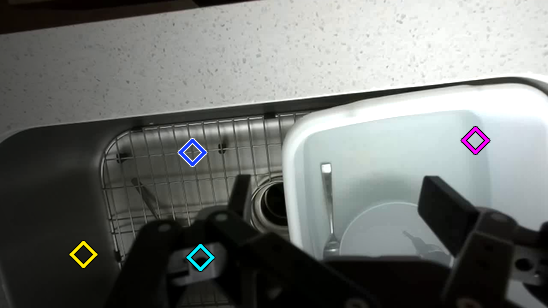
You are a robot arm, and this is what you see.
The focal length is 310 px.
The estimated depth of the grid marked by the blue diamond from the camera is 579mm.
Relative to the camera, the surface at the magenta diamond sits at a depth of 470mm.
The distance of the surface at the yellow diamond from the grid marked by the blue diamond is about 256mm.
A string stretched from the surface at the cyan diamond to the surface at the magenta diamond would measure 487mm.
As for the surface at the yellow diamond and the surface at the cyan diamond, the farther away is the surface at the yellow diamond.
